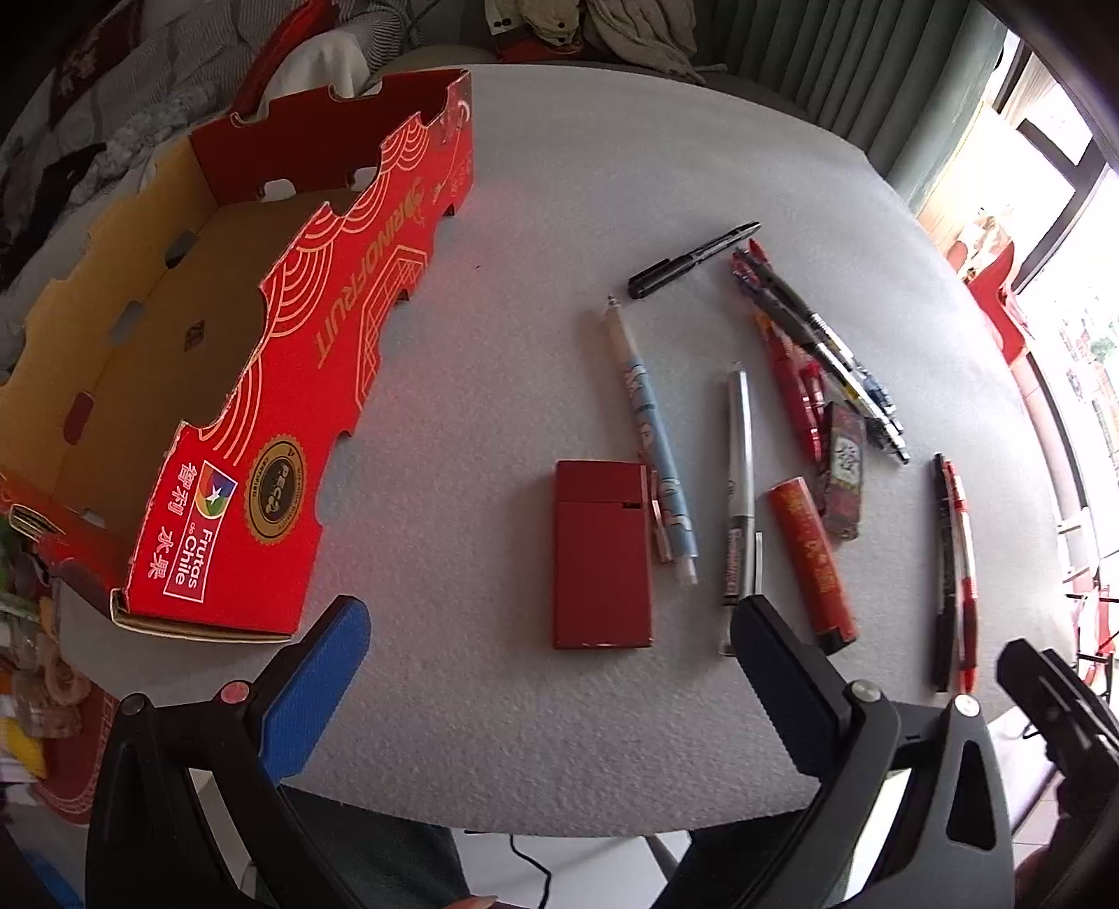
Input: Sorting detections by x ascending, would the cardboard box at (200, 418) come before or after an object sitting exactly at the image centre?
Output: before
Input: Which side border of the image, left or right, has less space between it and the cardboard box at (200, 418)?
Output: left
